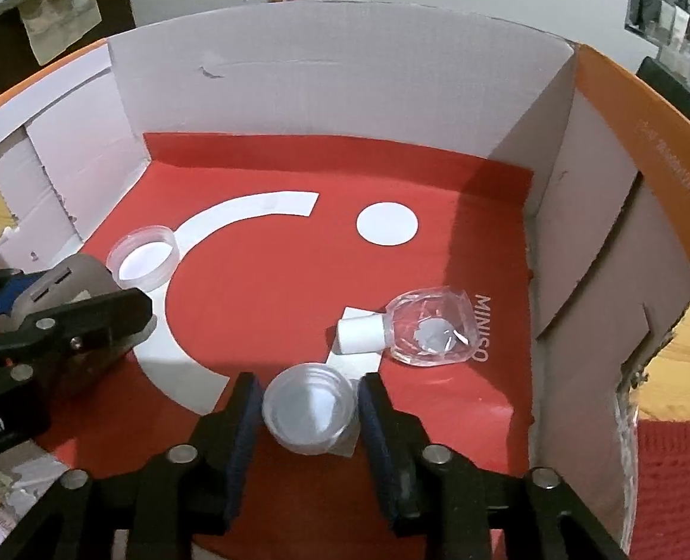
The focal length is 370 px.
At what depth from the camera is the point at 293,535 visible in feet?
0.320

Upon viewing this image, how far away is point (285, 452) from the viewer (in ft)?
0.382

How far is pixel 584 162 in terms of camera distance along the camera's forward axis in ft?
0.423

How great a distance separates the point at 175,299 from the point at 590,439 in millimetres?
178

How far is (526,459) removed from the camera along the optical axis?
11.2 cm

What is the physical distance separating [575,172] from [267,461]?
17.4cm

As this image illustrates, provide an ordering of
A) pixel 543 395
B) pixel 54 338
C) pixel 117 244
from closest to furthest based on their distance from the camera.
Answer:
1. pixel 54 338
2. pixel 543 395
3. pixel 117 244

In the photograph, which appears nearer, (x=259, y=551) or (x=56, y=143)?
(x=259, y=551)

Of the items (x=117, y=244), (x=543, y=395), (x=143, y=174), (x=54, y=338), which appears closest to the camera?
(x=54, y=338)

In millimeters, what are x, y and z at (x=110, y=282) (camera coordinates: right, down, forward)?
(-102, 1, 137)

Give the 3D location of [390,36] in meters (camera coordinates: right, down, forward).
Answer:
(0.025, -0.118, 0.149)

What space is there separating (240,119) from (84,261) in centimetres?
12.4

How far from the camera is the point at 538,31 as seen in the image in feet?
0.403

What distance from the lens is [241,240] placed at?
186 millimetres

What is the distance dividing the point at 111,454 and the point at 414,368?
0.125 meters

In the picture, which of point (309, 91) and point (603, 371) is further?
point (309, 91)

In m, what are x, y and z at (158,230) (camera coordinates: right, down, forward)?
(-0.100, -0.028, 0.180)

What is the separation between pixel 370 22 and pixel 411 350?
151 mm

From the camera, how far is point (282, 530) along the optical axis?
0.098 metres

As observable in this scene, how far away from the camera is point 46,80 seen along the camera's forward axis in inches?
5.16

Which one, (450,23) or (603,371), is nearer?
(603,371)

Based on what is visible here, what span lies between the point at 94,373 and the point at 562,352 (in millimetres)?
191

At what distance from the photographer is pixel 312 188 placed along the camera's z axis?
0.209m
